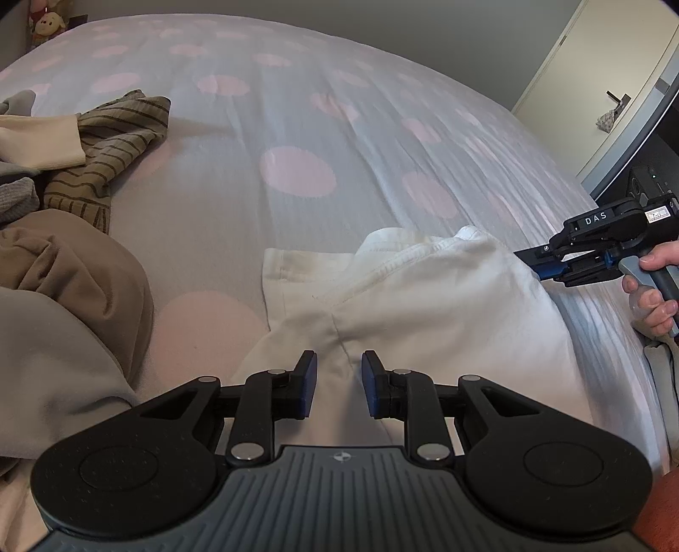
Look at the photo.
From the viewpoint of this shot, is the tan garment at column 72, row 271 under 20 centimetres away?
yes
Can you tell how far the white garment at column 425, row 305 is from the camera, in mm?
185 millimetres
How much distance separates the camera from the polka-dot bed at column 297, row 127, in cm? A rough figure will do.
30 centimetres
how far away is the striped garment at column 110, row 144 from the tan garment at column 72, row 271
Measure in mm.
150 millimetres
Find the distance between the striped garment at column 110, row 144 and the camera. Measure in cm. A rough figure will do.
18 centimetres
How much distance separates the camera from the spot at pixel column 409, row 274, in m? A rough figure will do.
0.19 metres
